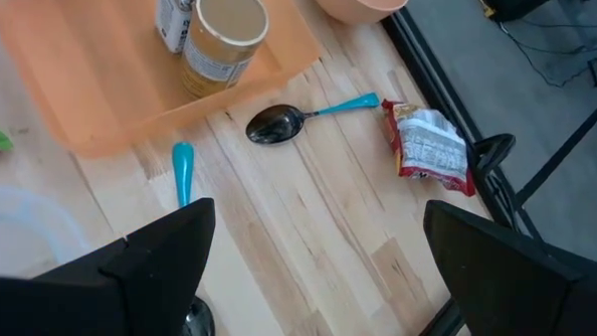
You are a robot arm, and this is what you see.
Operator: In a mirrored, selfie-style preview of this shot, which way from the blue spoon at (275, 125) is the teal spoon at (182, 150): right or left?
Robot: right
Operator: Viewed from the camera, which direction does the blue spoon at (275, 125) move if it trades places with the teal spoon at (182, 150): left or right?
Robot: left
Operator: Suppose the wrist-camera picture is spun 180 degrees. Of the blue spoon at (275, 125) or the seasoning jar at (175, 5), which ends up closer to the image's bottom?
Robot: the seasoning jar
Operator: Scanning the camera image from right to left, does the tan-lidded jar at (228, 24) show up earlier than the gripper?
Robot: no
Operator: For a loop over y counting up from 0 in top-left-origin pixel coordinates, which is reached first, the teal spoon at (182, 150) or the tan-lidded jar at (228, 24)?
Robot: the tan-lidded jar
